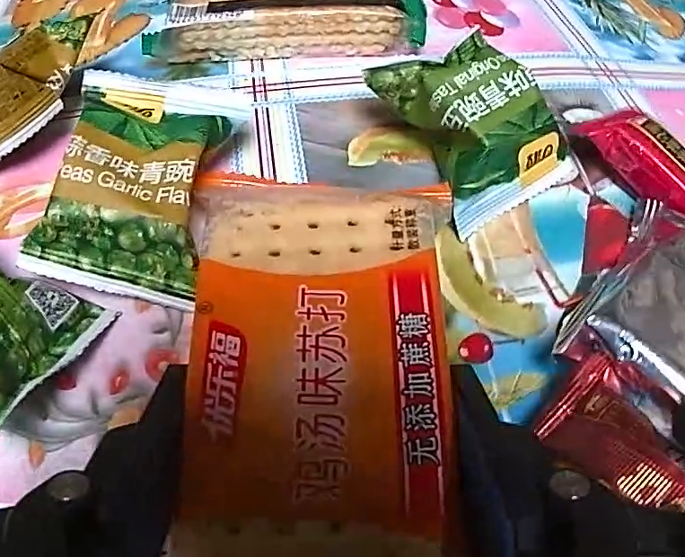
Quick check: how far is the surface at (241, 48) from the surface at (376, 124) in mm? About 63 millimetres, straight-line.
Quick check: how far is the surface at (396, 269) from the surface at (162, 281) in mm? About 59 millimetres, straight-line.
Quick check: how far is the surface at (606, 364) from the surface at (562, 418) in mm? About 17 millimetres, straight-line.
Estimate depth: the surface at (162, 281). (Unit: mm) Estimated at 135 millimetres.
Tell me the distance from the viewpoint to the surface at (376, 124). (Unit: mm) Roughly 180 millimetres.
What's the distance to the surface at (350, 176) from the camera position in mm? 168 millimetres.
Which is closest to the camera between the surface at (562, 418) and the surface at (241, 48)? The surface at (562, 418) is closer.
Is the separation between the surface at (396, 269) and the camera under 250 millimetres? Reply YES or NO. YES
